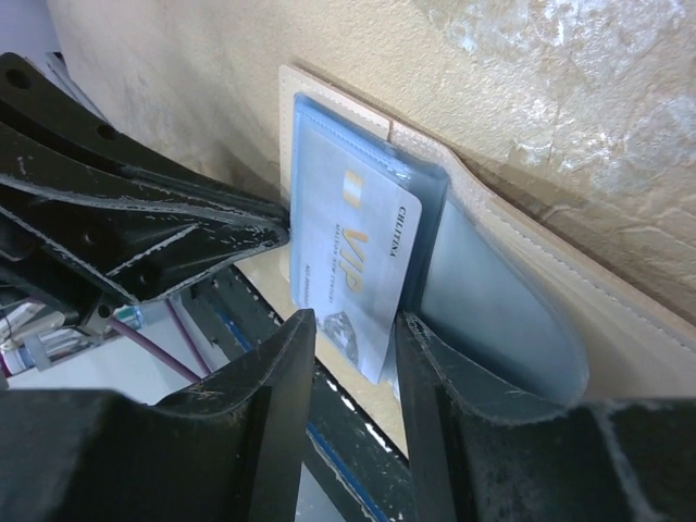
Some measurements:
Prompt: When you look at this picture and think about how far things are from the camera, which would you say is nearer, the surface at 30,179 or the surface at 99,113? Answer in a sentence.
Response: The surface at 30,179 is the nearer one.

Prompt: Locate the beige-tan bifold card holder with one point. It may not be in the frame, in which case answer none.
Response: 337,109

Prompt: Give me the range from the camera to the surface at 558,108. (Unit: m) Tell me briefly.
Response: Around 0.091m.

